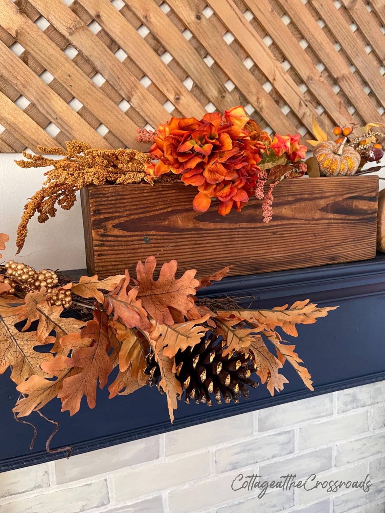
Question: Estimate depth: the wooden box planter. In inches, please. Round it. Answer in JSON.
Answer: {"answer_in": 34}

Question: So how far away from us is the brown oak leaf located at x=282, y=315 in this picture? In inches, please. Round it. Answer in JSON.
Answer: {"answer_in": 28}

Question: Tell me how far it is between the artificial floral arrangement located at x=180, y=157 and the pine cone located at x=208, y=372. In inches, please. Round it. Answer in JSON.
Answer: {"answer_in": 13}

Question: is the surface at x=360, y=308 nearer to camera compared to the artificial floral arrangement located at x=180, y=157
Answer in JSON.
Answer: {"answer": false}

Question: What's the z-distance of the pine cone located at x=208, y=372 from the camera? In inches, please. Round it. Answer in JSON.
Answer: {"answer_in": 27}

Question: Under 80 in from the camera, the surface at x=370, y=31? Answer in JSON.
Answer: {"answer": true}

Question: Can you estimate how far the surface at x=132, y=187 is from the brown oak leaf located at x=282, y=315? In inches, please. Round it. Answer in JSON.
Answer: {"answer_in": 12}

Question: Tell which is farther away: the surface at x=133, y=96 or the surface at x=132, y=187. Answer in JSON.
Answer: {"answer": "surface at x=133, y=96"}

